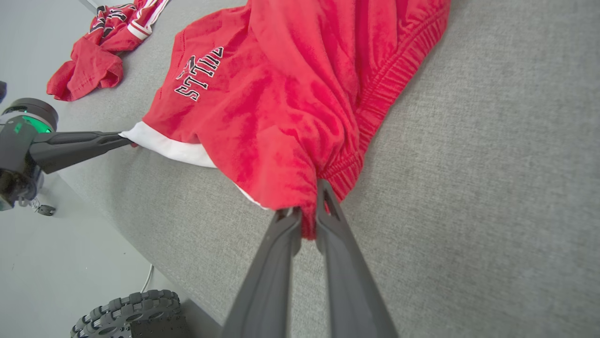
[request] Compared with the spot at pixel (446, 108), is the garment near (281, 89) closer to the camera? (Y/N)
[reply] N.
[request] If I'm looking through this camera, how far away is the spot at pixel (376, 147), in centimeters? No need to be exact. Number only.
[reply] 13
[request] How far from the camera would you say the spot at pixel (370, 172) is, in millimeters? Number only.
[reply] 128
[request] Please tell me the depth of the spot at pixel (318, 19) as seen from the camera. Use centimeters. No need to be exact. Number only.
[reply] 14
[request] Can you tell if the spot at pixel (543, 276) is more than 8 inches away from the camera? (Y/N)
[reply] N.
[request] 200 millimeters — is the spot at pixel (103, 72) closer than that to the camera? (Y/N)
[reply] N.
